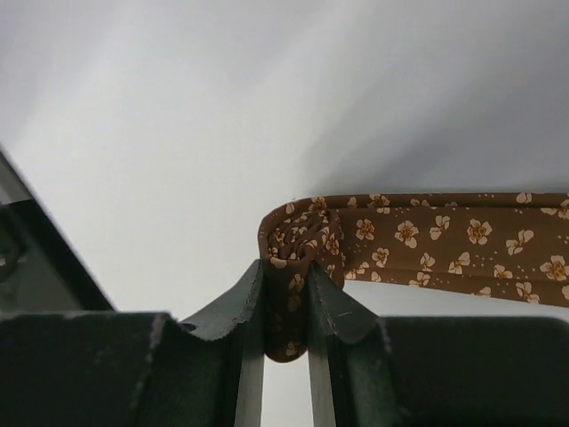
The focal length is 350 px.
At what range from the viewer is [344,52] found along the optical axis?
165mm

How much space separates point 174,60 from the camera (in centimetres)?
20.4

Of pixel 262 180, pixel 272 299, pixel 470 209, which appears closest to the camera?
pixel 272 299

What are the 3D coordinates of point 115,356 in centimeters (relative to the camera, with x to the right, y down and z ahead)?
(-1.6, 1.3, 3.1)

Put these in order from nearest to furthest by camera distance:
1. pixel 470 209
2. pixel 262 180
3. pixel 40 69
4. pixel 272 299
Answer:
pixel 272 299
pixel 470 209
pixel 262 180
pixel 40 69

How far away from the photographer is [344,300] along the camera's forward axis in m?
0.097

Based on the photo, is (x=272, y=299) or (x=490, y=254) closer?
(x=272, y=299)

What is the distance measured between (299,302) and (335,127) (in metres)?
0.094

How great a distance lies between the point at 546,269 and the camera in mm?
150

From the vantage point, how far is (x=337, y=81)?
17.0 cm

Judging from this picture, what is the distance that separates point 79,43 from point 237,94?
127 millimetres

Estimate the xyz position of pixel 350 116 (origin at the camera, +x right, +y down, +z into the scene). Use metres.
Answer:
(0.031, -0.049, 0.171)

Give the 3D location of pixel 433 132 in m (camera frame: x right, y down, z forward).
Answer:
(0.066, -0.038, 0.158)

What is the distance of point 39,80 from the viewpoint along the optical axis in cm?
25.3

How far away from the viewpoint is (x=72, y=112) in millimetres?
249

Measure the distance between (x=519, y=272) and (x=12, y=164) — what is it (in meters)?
0.373

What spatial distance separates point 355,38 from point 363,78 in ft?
0.061

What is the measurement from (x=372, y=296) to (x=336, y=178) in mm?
68

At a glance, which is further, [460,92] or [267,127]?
[267,127]

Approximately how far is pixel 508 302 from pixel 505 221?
44mm

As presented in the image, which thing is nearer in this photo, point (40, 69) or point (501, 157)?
point (501, 157)

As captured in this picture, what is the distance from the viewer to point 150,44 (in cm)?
20.8

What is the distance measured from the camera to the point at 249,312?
0.290ft
